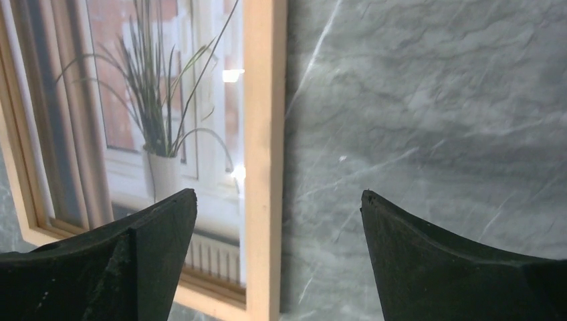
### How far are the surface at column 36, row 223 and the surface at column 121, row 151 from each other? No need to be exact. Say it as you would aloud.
One hundred eighty millimetres.

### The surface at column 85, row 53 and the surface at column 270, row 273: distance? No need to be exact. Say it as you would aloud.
Two hundred fifty-three millimetres.

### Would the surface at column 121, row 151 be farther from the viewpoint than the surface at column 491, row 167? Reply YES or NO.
YES.

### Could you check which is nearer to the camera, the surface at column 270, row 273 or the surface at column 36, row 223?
The surface at column 270, row 273.

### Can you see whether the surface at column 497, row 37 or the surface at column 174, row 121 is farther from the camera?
The surface at column 174, row 121.

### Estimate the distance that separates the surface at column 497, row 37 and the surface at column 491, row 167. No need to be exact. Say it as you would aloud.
Sixty-nine millimetres.

